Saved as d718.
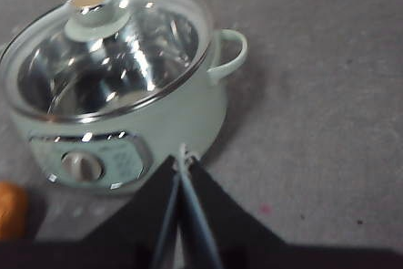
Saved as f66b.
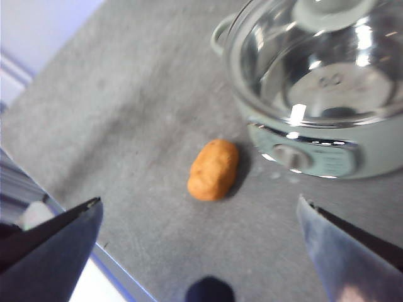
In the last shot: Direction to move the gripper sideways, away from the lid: left.
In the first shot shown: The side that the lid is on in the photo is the left.
